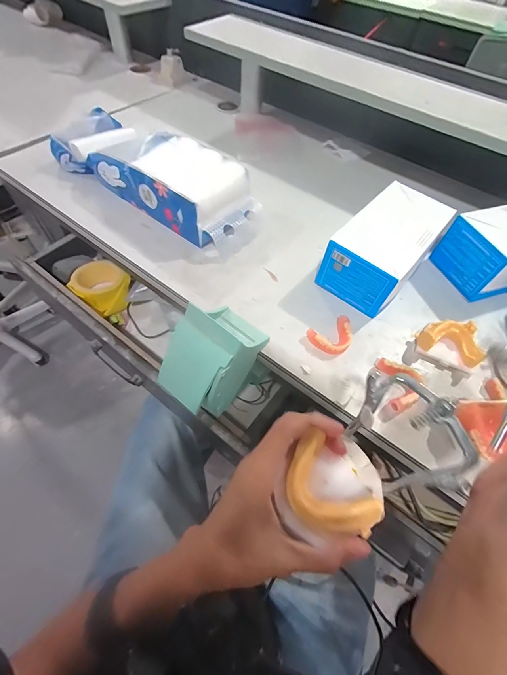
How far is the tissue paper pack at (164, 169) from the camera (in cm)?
52.5
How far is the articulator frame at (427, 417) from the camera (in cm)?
22.4
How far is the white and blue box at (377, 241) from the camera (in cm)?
44.0
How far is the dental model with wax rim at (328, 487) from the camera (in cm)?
21.9
